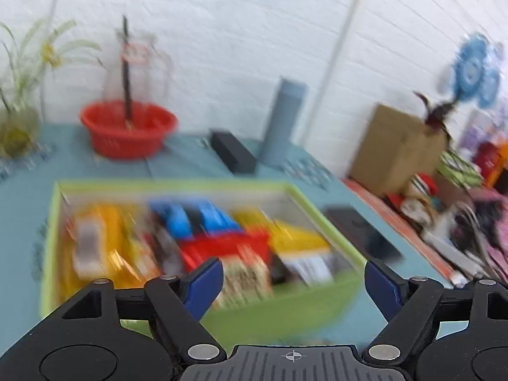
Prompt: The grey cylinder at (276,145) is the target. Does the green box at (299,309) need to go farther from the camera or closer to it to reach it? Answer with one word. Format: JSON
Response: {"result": "farther"}

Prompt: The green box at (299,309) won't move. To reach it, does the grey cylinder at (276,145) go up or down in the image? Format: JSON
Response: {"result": "down"}

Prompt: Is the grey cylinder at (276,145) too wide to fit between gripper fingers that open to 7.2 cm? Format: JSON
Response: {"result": false}

